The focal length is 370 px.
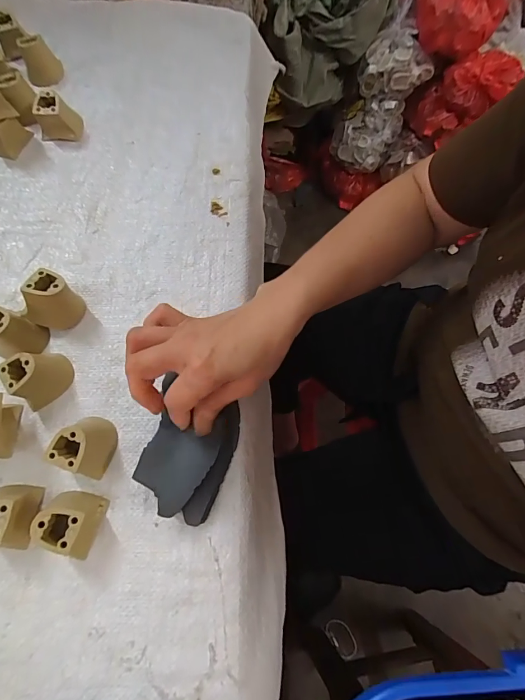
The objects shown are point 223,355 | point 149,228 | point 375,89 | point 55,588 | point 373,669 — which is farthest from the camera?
point 375,89

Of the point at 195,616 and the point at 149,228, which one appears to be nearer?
the point at 195,616

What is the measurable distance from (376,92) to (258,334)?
114.2 cm

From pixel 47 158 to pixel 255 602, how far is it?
495mm

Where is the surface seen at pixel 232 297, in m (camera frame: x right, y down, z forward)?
(-0.029, -0.053, 0.363)

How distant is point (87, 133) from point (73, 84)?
74 millimetres

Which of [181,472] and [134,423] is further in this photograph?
[134,423]

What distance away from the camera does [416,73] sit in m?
1.005

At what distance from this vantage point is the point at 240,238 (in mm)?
386

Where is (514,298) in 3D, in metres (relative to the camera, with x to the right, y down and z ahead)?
(0.171, -0.035, 0.245)

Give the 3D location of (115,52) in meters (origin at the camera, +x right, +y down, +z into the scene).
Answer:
(-0.185, -0.375, 0.460)

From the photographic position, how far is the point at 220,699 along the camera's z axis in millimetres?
259

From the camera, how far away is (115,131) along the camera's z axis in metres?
0.426

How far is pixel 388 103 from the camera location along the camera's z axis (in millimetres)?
1083

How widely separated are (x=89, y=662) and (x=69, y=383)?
0.679ft

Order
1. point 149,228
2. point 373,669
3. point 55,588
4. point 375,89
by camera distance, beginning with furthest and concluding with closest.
point 375,89, point 373,669, point 149,228, point 55,588

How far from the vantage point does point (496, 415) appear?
0.257 meters

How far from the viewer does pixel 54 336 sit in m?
0.346

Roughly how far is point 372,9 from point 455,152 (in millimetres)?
996

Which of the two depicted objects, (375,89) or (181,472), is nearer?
(181,472)

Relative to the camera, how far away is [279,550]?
337 millimetres

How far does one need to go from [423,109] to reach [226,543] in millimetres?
1240

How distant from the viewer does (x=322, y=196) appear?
1301mm
